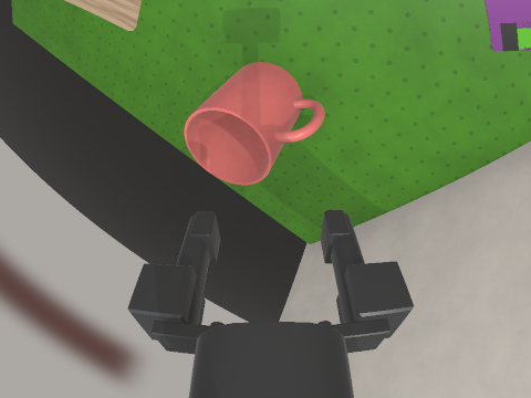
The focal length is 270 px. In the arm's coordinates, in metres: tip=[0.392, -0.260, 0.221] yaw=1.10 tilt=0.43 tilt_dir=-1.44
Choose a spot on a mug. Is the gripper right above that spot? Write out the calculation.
Mug: pixel (261, 108)
Where the gripper would land: (334, 77)
Offset right in the image ≈ -0.051 m
Offset up in the image ≈ -0.004 m
Image right, in the arm's axes = (cos(yaw), sin(yaw)) = (cos(1.10), sin(1.10)) = (0.454, 0.891)
Image up, in the arm's axes = (-sin(yaw), cos(yaw)) = (-0.891, 0.454)
Move = offset right × image right + offset up × image up = -0.051 × (0.454, 0.891) + (-0.004) × (-0.891, 0.454) = (-0.020, -0.047) m
New position = tip + move = (0.392, -0.260) + (-0.020, -0.047) = (0.372, -0.307) m
Distance to move = √((-0.020)² + (-0.047)²) = 0.051 m
Lined up (within 0.02 m)? 0.051 ≥ 0.02, so no
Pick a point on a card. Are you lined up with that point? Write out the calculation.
Card: pixel (514, 33)
Where the gripper would land: (334, 77)
Offset right in the image ≈ 0.167 m
Offset up in the image ≈ 0.106 m
Image right, in the arm's axes = (cos(yaw), sin(yaw)) = (cos(1.10), sin(1.10)) = (0.454, 0.891)
Image up, in the arm's axes = (-sin(yaw), cos(yaw)) = (-0.891, 0.454)
Move = offset right × image right + offset up × image up = 0.167 × (0.454, 0.891) + 0.106 × (-0.891, 0.454) = (-0.019, 0.197) m
New position = tip + move = (0.392, -0.260) + (-0.019, 0.197) = (0.373, -0.063) m
Distance to move = √((-0.019)² + 0.197²) = 0.198 m
Lined up (within 0.02 m)? 0.198 ≥ 0.02, so no
